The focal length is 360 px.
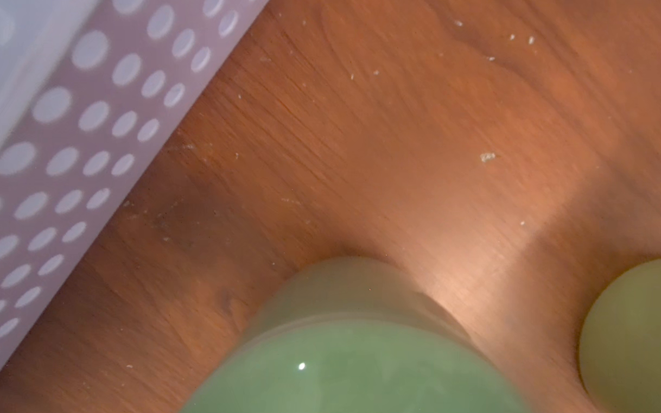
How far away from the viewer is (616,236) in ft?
0.495

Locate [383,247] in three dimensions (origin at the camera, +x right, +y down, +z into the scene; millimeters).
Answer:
(23, 17, 156)

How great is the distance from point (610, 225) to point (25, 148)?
200 mm

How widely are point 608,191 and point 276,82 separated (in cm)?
14.7

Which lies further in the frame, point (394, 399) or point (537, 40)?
point (537, 40)

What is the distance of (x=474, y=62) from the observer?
0.150m

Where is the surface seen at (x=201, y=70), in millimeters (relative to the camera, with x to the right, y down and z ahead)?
(-43, -42, 132)

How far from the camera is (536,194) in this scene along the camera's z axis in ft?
0.497

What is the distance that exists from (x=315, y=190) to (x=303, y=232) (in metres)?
0.018

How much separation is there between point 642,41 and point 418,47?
0.302ft

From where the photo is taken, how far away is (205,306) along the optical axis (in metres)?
0.162

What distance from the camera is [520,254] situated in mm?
153

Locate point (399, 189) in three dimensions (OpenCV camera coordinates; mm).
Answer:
(30, -6, 154)

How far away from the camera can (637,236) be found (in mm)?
150

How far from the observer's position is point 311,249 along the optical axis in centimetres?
15.8

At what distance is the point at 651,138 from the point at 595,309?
0.236ft

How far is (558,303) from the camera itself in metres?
0.154

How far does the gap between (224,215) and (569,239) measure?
0.492 ft

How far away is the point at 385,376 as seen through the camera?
61 mm

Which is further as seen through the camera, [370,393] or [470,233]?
[470,233]
